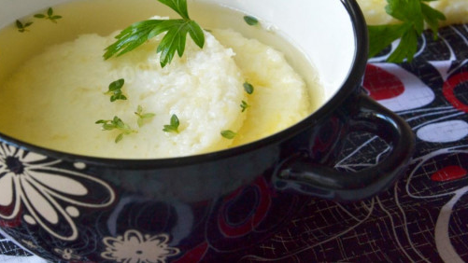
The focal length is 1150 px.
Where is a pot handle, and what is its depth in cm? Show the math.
Position in the image: (361, 179)
Opposite edges: (282, 190), (411, 129)
Size in pixels = sqrt((411 - 282)**2 + (190 - 129)**2) = 143 px
Physical size ~ 4.7 cm
Depth = focal length * physical size / size in pixels = 1150 * 4.7 / 143 = 37.8 cm
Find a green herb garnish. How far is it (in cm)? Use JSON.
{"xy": [405, 5], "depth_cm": 54.6}
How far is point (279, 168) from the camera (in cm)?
37.4
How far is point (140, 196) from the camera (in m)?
0.36
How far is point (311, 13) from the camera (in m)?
0.46
